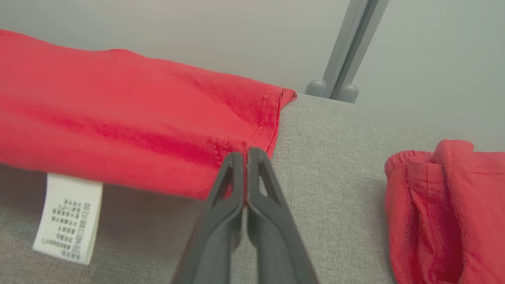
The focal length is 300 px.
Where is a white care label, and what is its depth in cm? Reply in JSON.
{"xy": [74, 194], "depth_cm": 12.0}
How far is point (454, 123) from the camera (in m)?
0.667
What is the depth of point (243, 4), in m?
0.566
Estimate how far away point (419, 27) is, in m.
0.547
